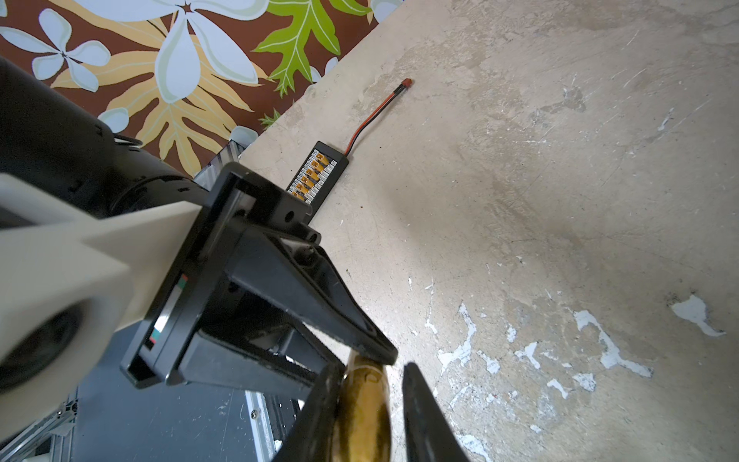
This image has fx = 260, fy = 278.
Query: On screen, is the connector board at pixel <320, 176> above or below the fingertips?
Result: Above
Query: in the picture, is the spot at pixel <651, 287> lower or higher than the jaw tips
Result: Higher
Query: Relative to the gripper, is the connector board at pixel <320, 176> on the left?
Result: Yes
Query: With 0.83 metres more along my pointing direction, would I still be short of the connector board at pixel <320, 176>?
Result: No
